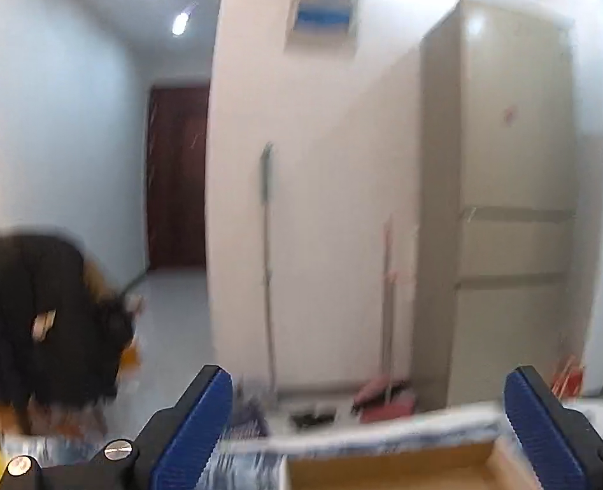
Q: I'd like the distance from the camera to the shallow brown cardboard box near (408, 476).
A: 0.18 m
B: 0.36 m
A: B
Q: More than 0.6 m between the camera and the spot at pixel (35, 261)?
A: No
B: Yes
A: B
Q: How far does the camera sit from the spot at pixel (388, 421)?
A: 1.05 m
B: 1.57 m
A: B
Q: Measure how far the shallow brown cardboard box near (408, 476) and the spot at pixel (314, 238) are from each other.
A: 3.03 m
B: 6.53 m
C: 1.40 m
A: C
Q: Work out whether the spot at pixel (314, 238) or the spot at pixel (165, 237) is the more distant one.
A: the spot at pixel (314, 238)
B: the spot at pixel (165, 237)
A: B
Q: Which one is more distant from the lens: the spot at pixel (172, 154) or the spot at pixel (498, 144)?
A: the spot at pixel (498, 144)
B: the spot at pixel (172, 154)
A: B
